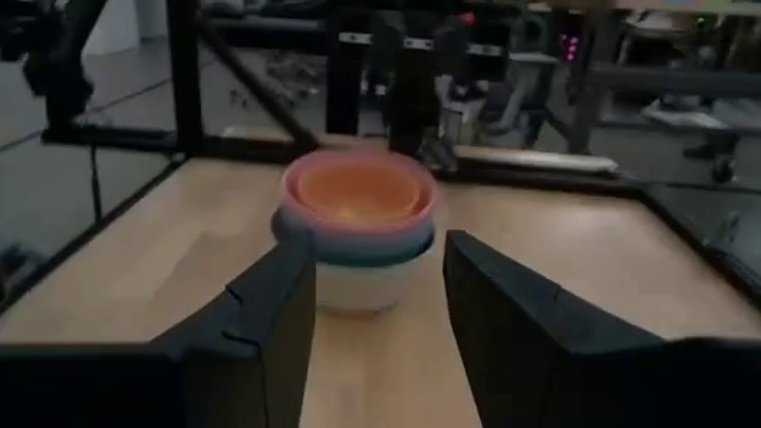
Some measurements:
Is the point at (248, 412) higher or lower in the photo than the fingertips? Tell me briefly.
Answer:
In the photo, the point at (248, 412) appears lower than the fingertips.
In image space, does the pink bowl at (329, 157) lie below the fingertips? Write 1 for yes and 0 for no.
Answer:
0.
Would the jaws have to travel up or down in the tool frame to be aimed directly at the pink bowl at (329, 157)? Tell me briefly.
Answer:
Shift down.
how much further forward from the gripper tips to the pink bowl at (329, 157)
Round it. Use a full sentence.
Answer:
The forward offset of the pink bowl at (329, 157) from the gripper's fingertips along the tool axis is 37 cm.
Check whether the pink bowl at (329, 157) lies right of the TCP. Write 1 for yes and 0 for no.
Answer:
0
